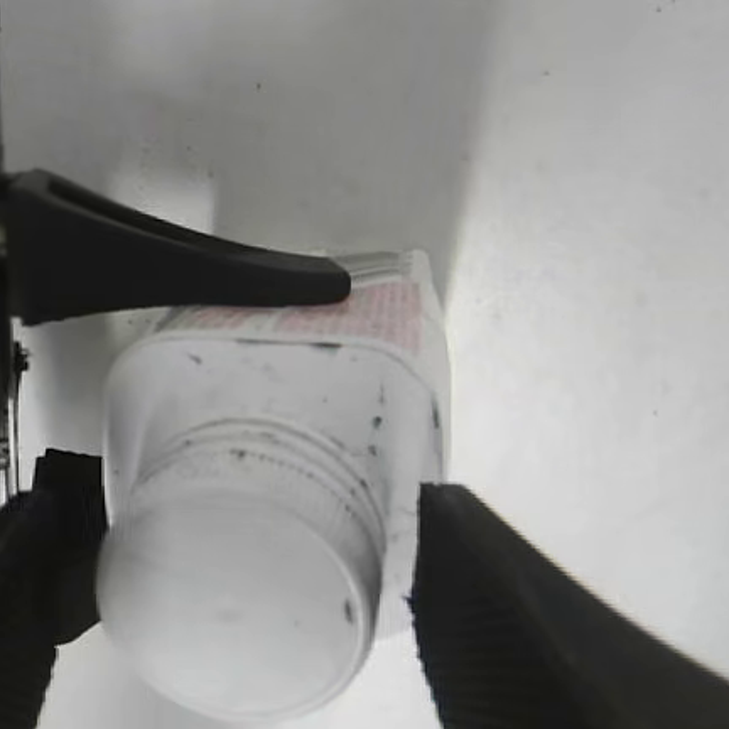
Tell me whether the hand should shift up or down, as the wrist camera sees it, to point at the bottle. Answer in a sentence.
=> For the fingers to point right at the bottle, the wrist-cam view says move up.
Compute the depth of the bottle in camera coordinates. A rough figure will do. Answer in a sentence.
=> The distance between the lens and the bottle is 5 in.
